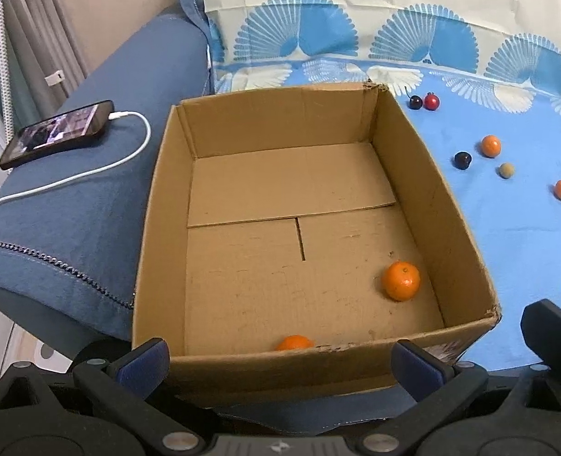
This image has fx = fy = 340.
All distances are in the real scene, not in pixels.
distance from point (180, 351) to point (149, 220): 5.0 in
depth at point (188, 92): 21.3 in
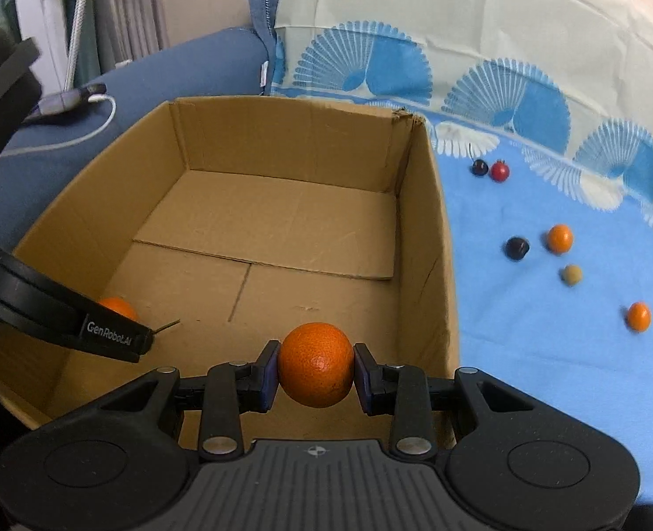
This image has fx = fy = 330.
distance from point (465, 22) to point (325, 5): 10.5 in
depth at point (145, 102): 12.8 in
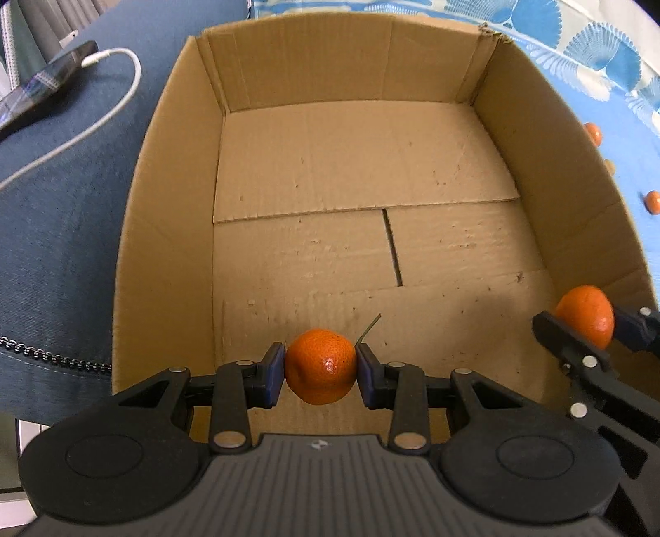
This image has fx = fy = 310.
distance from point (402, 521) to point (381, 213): 8.6 in
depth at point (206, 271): 8.2 in
